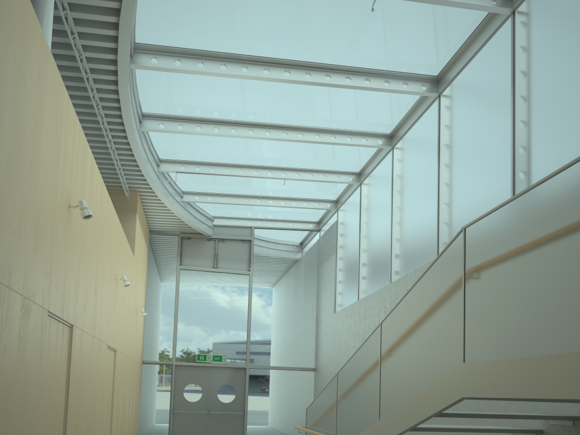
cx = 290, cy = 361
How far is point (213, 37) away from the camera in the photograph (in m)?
6.20

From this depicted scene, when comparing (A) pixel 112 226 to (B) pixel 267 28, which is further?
(A) pixel 112 226

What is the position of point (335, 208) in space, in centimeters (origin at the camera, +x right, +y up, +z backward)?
(116, 389, -1225)

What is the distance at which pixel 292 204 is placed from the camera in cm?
1204

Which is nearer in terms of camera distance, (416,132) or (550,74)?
(550,74)

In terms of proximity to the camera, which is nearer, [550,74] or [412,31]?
[550,74]

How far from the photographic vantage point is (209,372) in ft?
43.0

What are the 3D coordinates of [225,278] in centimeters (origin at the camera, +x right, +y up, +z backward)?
(-179, 230, -1331)

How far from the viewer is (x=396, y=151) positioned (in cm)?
877

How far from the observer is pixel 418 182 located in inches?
309

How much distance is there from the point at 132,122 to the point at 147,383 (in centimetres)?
704

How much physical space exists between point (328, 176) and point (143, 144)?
158 inches

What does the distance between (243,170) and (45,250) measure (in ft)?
22.7

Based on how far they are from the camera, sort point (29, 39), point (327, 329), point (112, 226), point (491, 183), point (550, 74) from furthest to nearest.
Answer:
point (327, 329), point (112, 226), point (491, 183), point (550, 74), point (29, 39)

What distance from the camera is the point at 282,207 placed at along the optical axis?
12.0 meters

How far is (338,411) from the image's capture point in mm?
6301

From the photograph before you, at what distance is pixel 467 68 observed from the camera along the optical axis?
6544mm

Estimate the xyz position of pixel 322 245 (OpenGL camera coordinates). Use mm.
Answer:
(899, 3260, -13522)

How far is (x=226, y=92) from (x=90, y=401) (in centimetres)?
509

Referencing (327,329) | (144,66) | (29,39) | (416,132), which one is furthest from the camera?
(327,329)

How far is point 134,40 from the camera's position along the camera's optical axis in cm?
621

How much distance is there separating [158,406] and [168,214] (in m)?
4.90

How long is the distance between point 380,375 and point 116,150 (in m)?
6.32
